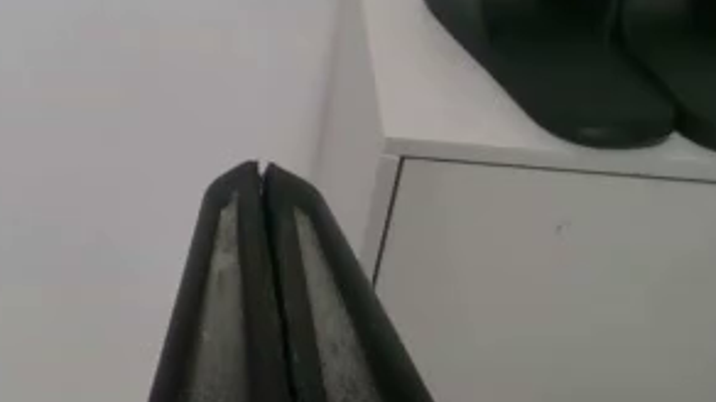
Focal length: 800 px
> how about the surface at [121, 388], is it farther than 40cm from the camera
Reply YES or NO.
YES
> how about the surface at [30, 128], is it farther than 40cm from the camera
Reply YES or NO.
YES
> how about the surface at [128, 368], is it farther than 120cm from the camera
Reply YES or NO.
NO
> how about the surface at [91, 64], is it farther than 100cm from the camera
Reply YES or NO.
NO
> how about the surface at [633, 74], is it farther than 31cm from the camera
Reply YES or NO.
YES
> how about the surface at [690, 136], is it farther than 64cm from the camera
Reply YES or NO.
NO
